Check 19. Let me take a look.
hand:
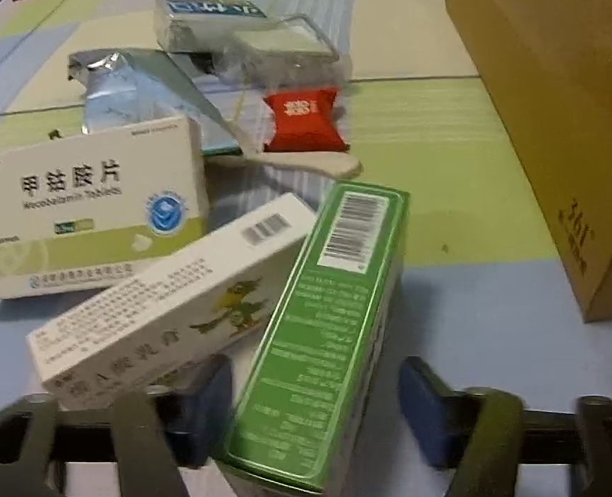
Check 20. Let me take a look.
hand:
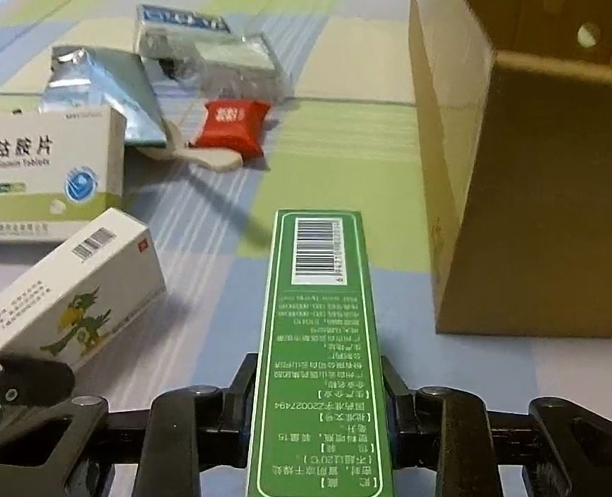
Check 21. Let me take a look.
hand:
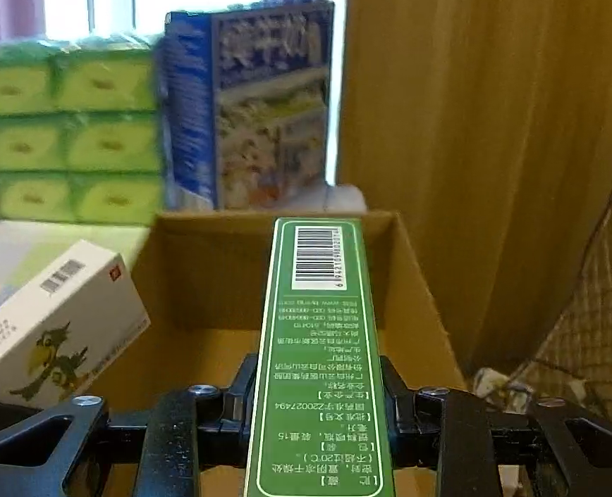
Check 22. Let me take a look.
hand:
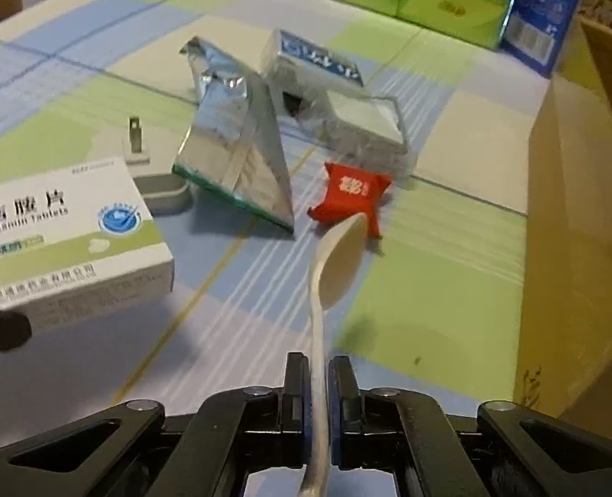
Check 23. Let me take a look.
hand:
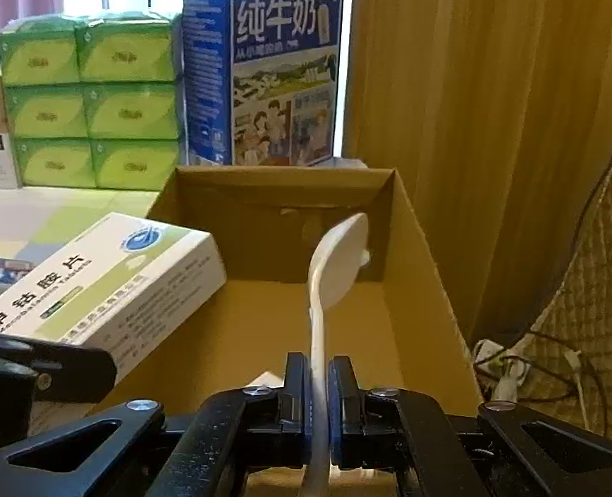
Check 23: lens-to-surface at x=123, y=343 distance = 7.0 inches.
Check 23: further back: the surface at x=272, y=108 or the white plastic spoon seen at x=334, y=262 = The surface at x=272, y=108.
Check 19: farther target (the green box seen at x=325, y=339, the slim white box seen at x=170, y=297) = The slim white box.
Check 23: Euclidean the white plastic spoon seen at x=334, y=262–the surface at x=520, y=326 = 38.3 inches.
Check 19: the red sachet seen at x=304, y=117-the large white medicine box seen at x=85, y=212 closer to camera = The large white medicine box.
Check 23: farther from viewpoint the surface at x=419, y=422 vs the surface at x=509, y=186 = The surface at x=509, y=186.
